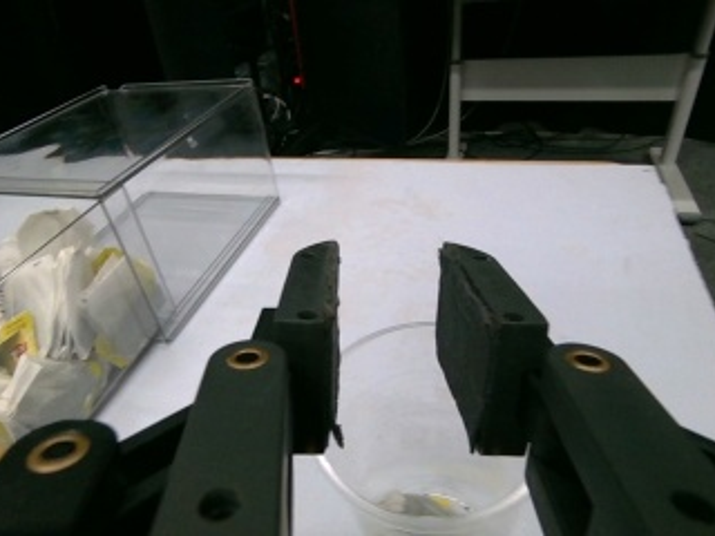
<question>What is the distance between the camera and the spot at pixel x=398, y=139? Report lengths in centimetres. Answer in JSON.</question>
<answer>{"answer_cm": 174.9}</answer>
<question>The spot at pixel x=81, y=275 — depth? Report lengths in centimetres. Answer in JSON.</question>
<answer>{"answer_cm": 25.2}</answer>
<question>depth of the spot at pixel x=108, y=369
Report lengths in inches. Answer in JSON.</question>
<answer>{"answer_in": 10.8}</answer>
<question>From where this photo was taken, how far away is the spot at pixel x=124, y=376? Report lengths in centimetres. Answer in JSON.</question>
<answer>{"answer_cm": 29.2}</answer>
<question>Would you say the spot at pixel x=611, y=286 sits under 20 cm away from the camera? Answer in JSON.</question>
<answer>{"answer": false}</answer>
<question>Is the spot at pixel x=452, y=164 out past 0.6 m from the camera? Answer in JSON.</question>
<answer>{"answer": false}</answer>
